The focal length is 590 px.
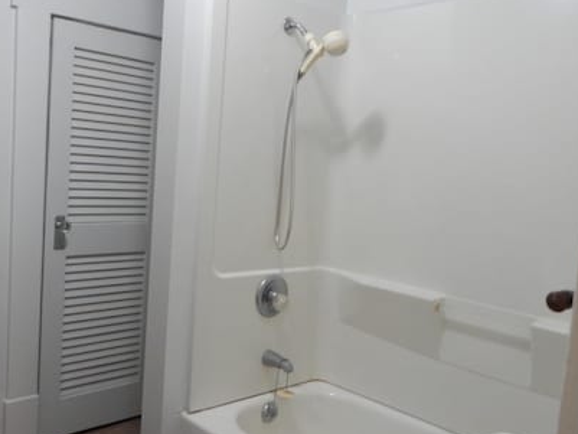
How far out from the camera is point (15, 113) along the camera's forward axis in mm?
2235

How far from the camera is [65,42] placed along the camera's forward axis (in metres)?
2.35

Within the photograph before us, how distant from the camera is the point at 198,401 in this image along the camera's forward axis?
208 cm

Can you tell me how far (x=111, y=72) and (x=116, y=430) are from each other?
1668mm

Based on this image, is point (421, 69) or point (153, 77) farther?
point (153, 77)

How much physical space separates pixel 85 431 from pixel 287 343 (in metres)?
1.11

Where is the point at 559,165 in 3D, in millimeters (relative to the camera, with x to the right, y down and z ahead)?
(817, -157, 1859)

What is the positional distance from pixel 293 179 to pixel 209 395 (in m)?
0.86

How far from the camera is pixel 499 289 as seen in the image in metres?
1.99

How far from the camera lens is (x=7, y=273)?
229cm

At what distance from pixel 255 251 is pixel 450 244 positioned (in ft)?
2.27

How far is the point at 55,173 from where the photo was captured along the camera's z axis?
7.82 feet

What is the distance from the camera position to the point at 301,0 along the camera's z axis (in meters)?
2.25

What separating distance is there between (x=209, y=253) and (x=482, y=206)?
936 millimetres

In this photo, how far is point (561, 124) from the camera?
1851 millimetres

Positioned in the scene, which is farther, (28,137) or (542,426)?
(28,137)

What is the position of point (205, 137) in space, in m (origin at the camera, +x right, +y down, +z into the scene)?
(-0.29, -0.27, 1.97)

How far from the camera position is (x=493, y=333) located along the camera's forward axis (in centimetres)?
198

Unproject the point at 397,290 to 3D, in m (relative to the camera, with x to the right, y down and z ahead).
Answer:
(0.40, 0.27, 2.21)

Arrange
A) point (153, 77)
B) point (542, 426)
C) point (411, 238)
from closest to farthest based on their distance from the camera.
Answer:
point (542, 426) → point (411, 238) → point (153, 77)

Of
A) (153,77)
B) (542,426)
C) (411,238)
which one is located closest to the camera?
(542,426)

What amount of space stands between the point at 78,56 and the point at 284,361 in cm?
151
